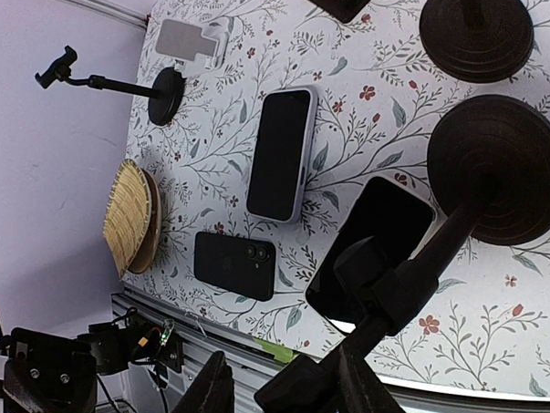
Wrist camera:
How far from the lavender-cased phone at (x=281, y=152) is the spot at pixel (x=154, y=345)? 404 mm
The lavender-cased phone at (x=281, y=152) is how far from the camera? 337 mm
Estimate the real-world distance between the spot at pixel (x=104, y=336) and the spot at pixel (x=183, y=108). 400 mm
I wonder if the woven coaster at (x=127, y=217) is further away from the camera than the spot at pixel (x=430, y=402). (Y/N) Y
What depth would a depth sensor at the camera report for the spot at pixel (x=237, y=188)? 396 mm
